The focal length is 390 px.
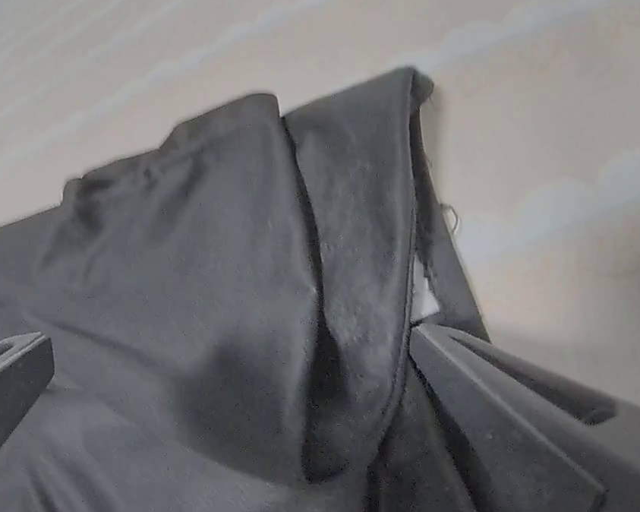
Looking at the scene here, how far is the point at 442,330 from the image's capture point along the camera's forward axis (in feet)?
0.34

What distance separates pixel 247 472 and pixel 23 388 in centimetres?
6.9

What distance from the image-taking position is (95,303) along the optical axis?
0.17m

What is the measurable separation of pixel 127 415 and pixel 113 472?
0.078ft

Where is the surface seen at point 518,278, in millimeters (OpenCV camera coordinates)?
(60, 9, 120)

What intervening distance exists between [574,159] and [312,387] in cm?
10.9

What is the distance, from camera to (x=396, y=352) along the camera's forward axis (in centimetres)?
11.7

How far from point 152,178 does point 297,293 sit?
0.324 ft

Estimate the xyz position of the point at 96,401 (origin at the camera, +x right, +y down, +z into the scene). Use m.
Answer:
(-0.088, 0.066, 0.149)

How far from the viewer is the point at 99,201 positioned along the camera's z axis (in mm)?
189

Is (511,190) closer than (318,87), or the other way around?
(511,190)

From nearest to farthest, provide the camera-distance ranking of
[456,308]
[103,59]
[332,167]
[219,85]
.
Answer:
[456,308]
[332,167]
[219,85]
[103,59]

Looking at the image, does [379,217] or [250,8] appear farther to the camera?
[250,8]

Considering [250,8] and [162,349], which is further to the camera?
[250,8]

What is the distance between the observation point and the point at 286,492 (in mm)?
109

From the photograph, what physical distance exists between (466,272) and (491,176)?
0.03 meters

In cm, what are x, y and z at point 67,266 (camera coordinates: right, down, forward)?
(-13.2, 1.2, 18.5)

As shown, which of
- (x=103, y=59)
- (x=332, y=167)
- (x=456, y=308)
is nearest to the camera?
(x=456, y=308)

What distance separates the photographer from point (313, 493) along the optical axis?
10.6 cm

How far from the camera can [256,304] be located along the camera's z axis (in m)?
0.14

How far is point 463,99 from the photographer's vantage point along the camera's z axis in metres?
0.14

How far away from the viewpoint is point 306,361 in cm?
12.3

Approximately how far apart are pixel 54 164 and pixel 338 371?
0.795 feet
